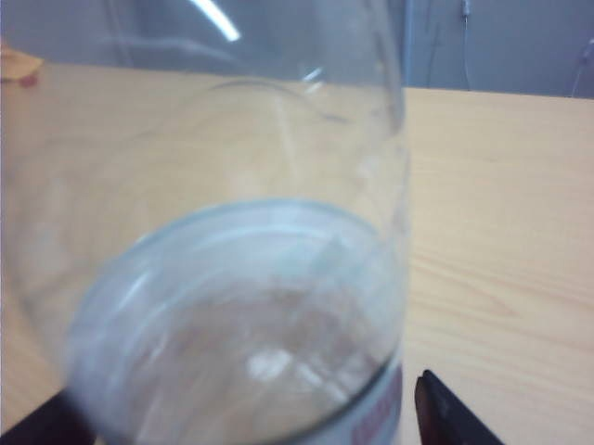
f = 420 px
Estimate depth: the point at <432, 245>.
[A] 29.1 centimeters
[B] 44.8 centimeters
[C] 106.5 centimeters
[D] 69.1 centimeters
A
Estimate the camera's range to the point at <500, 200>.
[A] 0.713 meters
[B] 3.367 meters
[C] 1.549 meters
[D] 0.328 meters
D
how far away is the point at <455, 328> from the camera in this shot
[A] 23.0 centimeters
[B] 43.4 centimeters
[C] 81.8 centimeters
A
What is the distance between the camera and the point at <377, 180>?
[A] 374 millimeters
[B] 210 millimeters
A
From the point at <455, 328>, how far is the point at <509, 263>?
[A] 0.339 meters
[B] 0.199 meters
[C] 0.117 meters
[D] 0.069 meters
D
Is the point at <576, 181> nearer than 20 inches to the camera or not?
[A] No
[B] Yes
B
